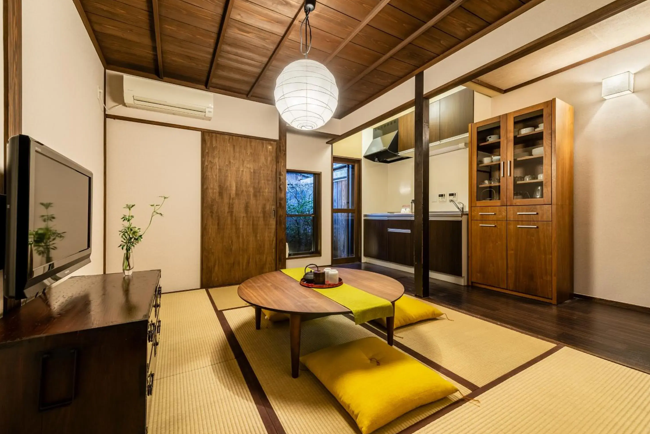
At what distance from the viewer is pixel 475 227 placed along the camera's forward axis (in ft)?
11.8

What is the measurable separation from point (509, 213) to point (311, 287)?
8.81ft

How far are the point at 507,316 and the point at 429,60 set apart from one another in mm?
2794

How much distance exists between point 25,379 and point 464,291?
12.3 feet

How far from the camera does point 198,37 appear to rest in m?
2.69

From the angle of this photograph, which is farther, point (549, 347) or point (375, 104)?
point (375, 104)

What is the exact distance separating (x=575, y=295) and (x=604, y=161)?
154cm

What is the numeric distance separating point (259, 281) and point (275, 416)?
105 centimetres

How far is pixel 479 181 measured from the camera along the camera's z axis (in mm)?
3641

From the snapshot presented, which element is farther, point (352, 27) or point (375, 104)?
point (375, 104)

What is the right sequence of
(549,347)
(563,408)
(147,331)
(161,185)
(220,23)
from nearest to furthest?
(147,331)
(563,408)
(549,347)
(220,23)
(161,185)

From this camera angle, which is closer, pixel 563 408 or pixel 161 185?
pixel 563 408

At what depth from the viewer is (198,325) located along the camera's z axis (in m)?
2.40

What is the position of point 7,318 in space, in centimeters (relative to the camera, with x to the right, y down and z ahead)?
(-121, 39, 102)

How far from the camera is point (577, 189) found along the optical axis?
10.4 feet

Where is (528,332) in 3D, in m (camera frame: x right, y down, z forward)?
(1.66, 0.94, 2.20)

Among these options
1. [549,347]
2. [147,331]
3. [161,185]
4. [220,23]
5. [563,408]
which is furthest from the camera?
[161,185]

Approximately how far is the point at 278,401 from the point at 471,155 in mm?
3635

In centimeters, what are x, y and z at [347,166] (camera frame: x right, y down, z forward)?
(47, -105, 559)

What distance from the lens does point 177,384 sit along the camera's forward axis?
1.55 metres

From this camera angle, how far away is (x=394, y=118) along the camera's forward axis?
535 centimetres

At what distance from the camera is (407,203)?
548cm

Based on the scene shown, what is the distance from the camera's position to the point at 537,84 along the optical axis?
11.4ft
